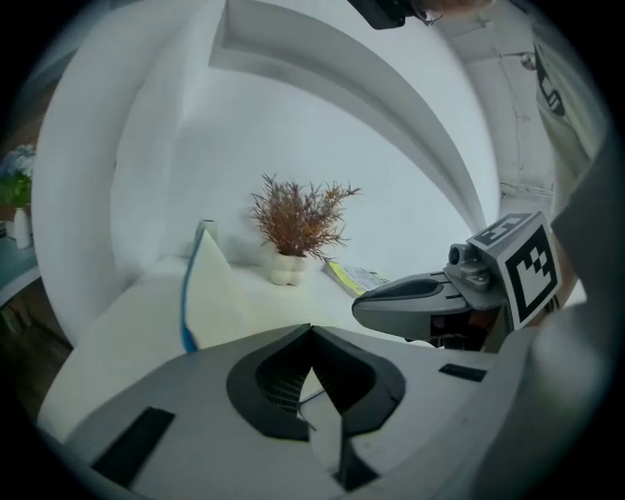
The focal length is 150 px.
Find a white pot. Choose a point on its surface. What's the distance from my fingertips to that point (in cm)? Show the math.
Where the fingertips would meet: at (322, 318), depth: about 11.0 cm
White pot: at (287, 270), depth: about 34.9 cm
Forward = object depth - fingertip depth = 34.9 - 11.0 = 23.9 cm
Right of the fingertips: about -6.8 cm
Down from the fingertips: about -0.6 cm
Distance = sqrt(forward^2 + right^2 + down^2) = sqrt(23.9^2 + (-6.8)^2 + (-0.6)^2) = 24.9 cm
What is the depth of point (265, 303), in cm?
27.7
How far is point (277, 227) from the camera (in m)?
0.314
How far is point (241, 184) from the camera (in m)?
0.346
